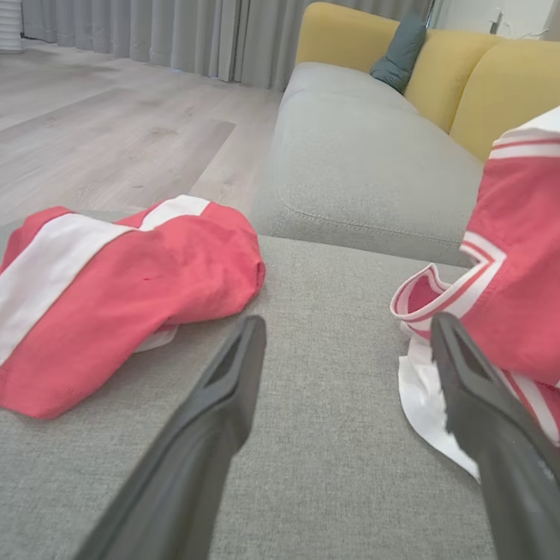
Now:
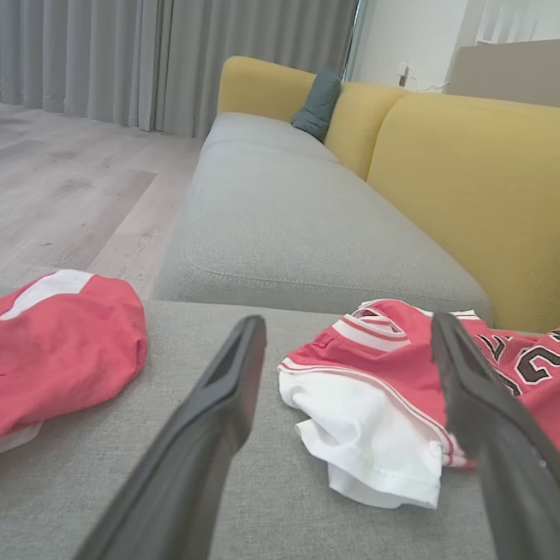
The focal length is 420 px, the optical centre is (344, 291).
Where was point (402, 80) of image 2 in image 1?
[493, 27]
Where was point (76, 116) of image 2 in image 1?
[160, 66]
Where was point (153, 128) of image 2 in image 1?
[232, 79]
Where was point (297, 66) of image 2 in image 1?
[379, 13]
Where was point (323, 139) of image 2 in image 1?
[403, 90]
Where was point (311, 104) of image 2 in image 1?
[392, 54]
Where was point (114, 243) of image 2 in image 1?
[198, 189]
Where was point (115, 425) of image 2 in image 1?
hidden
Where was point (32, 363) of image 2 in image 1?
[169, 273]
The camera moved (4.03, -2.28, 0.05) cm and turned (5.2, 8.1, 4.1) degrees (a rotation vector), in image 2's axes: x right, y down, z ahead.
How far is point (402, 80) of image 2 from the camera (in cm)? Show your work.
Match in image 1: (493, 27)
Lens distortion: too large to triangulate
Depth ≈ 224.6 cm
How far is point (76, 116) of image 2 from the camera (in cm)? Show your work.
Match in image 1: (160, 66)
Lens distortion: too large to triangulate
Depth ≈ 314.4 cm
